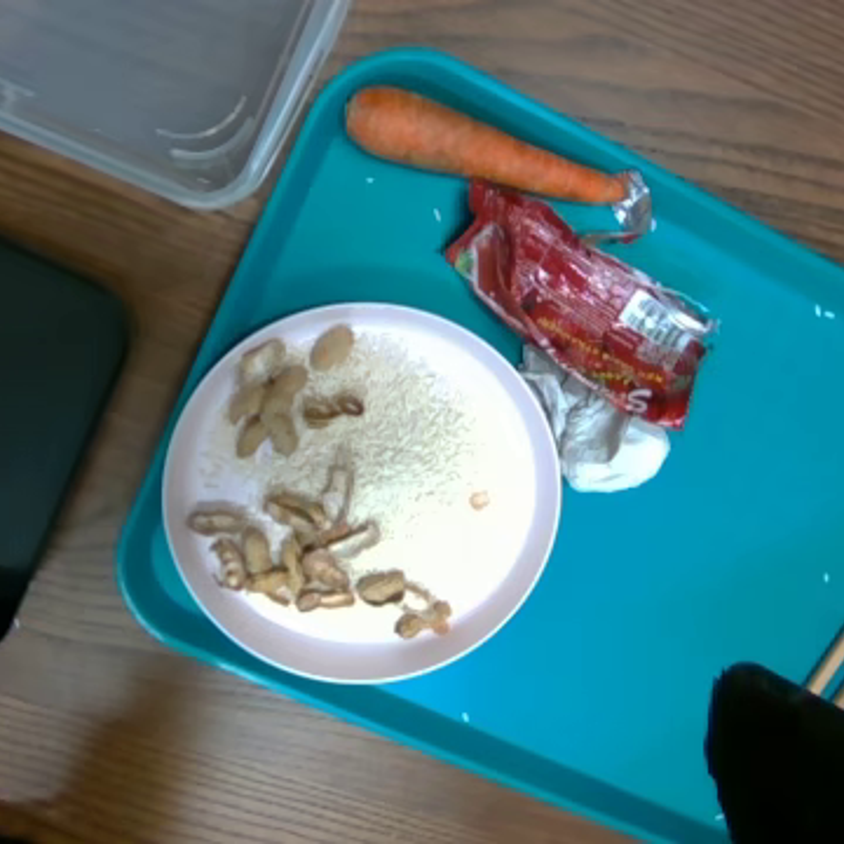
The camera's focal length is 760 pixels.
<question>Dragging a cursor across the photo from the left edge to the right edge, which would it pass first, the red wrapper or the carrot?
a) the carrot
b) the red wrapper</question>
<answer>a</answer>
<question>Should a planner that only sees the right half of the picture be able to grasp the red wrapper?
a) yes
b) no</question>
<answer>a</answer>
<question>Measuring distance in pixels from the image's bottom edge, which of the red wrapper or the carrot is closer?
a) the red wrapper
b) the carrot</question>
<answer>a</answer>
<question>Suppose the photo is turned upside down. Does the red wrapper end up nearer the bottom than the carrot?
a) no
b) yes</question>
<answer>a</answer>
